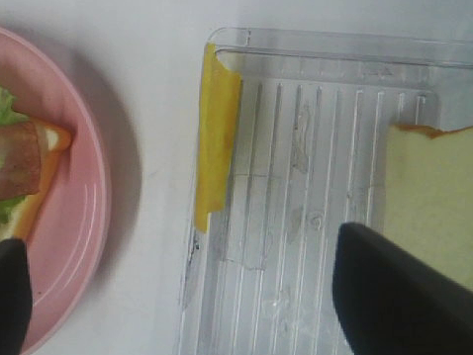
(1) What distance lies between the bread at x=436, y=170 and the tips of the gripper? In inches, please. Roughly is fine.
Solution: 6 in
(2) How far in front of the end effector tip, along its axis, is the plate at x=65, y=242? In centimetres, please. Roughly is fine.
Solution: 16 cm
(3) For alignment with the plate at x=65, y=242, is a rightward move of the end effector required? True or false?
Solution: false
